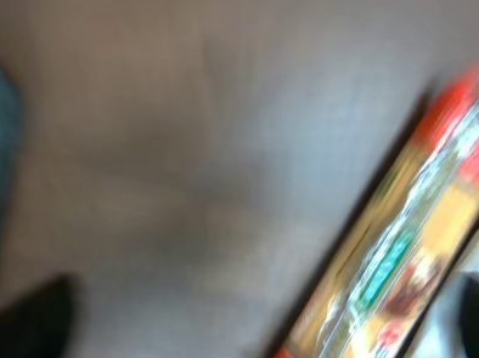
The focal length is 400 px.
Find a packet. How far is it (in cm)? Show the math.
Pixel: (388, 265)
Endpoints: (364, 212), (449, 262)
Span in pixels = √((449 − 364)² + (262 − 212)²) = 99 px
Real span ≈ 7.1 cm
Depth = focal length × real span / span in pixels = 400 × 7.1 / 99 = 28.7 cm
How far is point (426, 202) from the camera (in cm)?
28.2
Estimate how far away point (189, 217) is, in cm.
31.9
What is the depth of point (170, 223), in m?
0.318
